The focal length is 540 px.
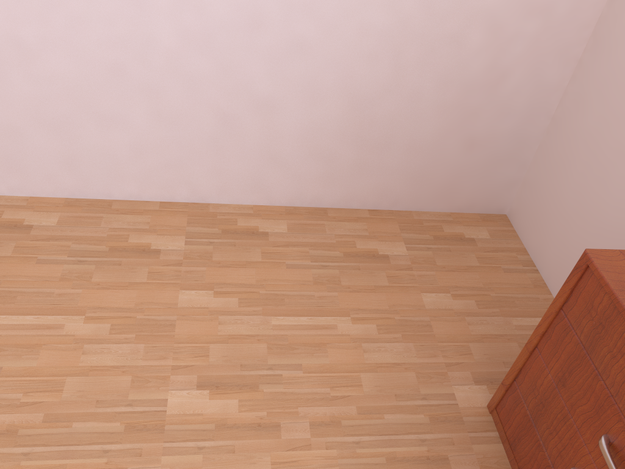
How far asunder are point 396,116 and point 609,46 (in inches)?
27.2

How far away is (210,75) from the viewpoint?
5.72ft

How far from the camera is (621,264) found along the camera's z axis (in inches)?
44.7

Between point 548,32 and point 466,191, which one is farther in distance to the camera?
point 466,191

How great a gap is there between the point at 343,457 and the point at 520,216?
127 centimetres

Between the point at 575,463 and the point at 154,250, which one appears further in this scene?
the point at 154,250

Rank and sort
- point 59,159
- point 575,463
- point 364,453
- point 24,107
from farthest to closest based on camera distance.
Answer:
point 59,159
point 24,107
point 364,453
point 575,463

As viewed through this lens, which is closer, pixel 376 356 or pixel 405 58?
pixel 376 356

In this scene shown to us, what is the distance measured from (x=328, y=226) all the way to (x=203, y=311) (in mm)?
616

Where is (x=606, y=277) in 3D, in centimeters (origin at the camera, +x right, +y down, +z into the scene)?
(60, 9, 110)

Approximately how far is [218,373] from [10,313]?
2.11 feet

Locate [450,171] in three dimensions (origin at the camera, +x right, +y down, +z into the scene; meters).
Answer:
(0.53, -0.25, 2.10)

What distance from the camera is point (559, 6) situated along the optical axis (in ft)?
5.61

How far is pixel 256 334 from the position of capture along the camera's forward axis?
165 cm

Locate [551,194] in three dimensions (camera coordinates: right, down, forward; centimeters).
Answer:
(87, -15, 197)

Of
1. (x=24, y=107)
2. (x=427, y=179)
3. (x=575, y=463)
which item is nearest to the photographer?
(x=575, y=463)

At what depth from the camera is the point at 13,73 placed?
167 centimetres

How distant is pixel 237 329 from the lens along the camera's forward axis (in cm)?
165

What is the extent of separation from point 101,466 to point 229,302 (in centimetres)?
60

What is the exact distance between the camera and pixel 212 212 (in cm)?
205

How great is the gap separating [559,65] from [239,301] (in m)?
1.34

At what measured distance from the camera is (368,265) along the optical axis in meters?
1.94

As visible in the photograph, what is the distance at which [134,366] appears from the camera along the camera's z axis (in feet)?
4.95
